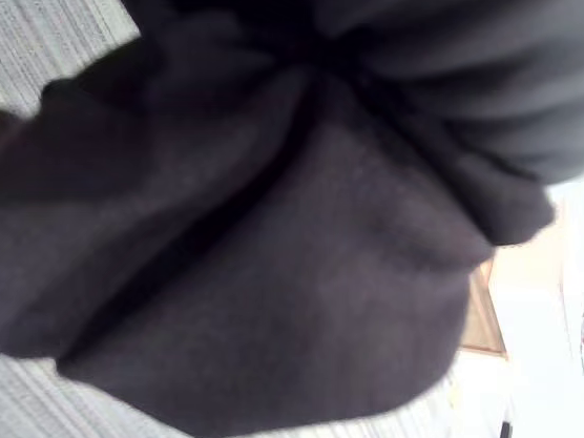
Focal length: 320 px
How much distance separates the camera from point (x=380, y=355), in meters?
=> 0.068m.
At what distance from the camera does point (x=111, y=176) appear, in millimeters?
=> 69mm.
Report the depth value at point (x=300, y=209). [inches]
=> 2.9in.
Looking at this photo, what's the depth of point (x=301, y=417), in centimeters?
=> 7.2cm.
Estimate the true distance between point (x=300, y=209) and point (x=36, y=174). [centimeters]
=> 6.1cm.
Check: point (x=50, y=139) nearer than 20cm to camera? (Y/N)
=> Y.
